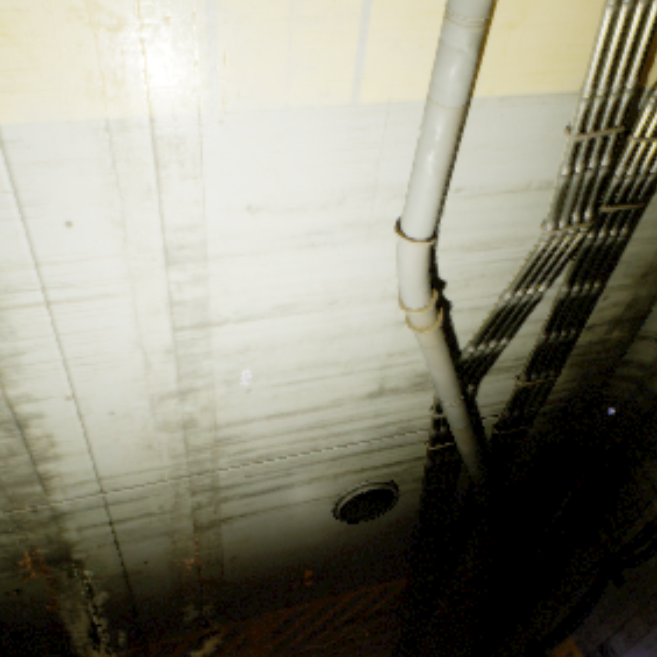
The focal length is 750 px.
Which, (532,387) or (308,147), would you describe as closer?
(308,147)

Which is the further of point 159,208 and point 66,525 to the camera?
point 66,525

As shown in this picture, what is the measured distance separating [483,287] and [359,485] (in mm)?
2939

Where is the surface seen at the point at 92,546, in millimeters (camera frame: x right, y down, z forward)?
(-2471, 2303, 7639)

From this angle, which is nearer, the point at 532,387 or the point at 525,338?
the point at 525,338

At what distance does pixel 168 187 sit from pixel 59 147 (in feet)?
2.21

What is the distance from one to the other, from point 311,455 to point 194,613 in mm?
3521

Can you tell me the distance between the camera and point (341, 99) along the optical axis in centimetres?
492

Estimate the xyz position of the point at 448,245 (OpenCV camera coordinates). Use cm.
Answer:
(96, -61, 609)

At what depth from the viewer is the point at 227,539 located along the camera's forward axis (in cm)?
837

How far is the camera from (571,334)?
7.30m

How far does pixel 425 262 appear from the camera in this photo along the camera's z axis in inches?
226

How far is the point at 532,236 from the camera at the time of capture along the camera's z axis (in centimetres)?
631

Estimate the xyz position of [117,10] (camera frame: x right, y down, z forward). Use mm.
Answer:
(-1055, -1553, 4204)

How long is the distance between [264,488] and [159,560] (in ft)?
5.29

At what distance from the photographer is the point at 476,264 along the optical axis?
6341 mm

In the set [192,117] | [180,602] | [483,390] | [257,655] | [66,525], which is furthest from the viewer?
[257,655]

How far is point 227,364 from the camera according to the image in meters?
6.30

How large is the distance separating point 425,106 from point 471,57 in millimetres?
442

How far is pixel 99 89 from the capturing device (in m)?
4.45

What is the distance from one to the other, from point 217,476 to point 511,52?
4.58 m

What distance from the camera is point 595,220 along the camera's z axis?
625 centimetres

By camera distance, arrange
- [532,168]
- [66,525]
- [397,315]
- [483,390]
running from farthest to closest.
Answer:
1. [483,390]
2. [66,525]
3. [397,315]
4. [532,168]
